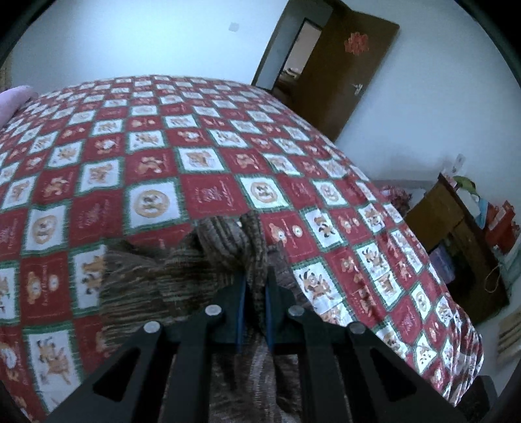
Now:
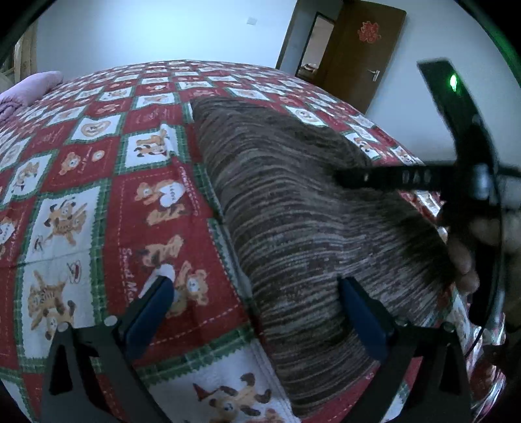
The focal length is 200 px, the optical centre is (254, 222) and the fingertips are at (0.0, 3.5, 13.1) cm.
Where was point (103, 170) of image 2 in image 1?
[63, 309]
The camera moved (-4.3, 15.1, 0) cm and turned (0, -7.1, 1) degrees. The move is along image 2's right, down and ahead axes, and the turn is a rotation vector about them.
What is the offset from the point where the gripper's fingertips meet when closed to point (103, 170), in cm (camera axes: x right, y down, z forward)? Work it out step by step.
Match in image 1: (63, 309)
Lens distortion: too large to triangulate
Estimated depth ≈ 15.3 cm
Right of the camera ≈ -15.1 cm
Down from the camera ≈ -5.2 cm
From the fingertips = (right, down, depth) - fingertips = (-15.1, -5.2, 15.3) - (0.0, 3.5, 13.1) = (-15.1, -8.7, 2.2) cm
Between the fingers? no
